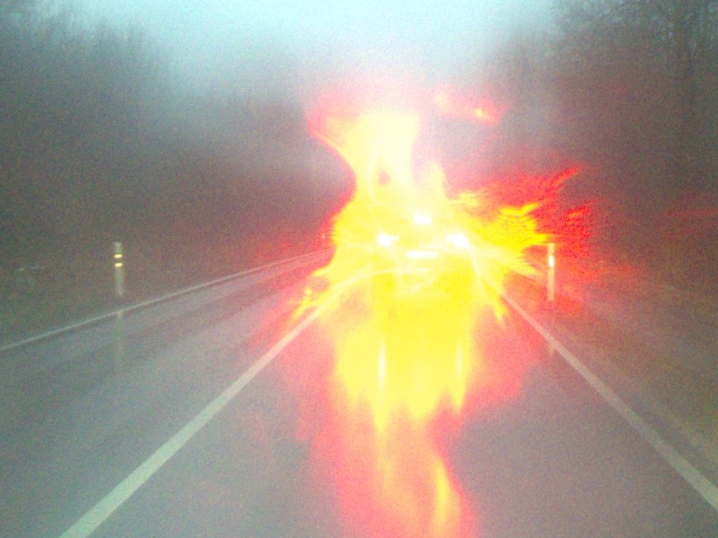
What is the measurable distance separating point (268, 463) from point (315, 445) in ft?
1.51

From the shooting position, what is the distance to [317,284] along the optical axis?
69.7 feet

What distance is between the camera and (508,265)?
834 inches

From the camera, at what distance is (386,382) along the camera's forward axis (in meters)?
21.3

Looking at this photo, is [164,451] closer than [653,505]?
No

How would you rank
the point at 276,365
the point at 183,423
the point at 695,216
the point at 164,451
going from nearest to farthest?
the point at 164,451 → the point at 183,423 → the point at 276,365 → the point at 695,216

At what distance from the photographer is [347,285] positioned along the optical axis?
2126 centimetres

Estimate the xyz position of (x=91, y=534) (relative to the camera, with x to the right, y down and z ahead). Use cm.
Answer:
(-128, 122, 631)

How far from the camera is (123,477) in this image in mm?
7187

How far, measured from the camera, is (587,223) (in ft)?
78.3

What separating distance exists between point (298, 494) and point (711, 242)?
33.9 meters

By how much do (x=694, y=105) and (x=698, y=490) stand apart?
37454 mm

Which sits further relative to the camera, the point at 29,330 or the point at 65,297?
the point at 65,297

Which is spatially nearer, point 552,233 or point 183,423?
point 183,423

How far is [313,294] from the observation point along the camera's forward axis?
839 inches

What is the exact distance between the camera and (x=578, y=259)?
23.9m

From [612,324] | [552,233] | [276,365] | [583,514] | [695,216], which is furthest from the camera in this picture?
[695,216]

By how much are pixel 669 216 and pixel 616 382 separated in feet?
108

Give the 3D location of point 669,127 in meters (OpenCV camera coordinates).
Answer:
(10.76, -4.68, 43.23)

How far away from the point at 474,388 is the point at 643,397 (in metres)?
11.3

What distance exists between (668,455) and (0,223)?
27807 millimetres

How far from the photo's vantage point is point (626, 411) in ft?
33.5

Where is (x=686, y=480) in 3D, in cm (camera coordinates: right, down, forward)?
(195, 120, 749)
